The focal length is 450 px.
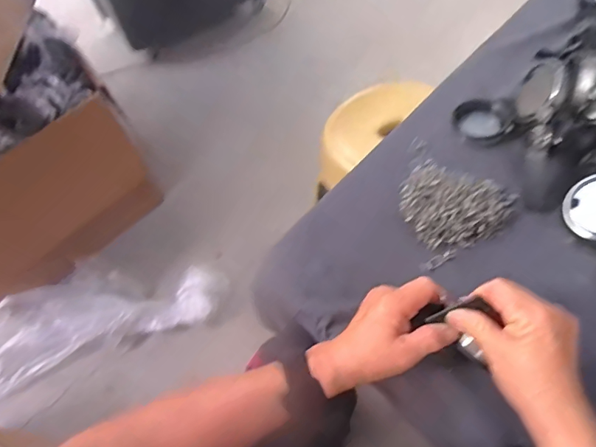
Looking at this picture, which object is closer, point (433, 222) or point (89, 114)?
point (433, 222)

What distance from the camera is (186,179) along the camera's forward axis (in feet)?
4.052

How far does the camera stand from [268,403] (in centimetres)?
37.6

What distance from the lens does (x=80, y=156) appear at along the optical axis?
2.934ft

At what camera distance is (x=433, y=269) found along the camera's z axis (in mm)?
475

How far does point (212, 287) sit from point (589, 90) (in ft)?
2.524

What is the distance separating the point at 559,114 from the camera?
481 mm

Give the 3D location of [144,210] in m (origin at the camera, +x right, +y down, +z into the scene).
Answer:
(-0.373, -0.032, 1.115)

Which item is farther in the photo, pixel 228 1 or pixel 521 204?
pixel 228 1

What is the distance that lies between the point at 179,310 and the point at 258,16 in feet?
3.974

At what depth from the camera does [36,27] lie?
96.9 cm

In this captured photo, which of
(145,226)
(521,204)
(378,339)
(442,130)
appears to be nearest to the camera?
(378,339)

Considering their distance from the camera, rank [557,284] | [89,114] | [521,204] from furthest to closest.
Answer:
[89,114] → [521,204] → [557,284]

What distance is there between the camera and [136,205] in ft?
3.424

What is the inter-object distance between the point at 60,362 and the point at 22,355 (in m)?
0.072

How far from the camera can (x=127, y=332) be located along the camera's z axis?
37.64 inches

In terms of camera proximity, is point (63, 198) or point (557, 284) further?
point (63, 198)

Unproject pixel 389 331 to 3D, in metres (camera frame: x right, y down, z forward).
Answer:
(0.078, 0.092, 0.378)

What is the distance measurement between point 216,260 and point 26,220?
38.8cm

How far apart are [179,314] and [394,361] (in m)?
0.667

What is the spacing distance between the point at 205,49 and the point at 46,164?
991 mm

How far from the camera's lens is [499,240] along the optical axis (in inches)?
19.26

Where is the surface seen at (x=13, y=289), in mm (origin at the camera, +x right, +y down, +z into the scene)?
(-572, 133, 930)
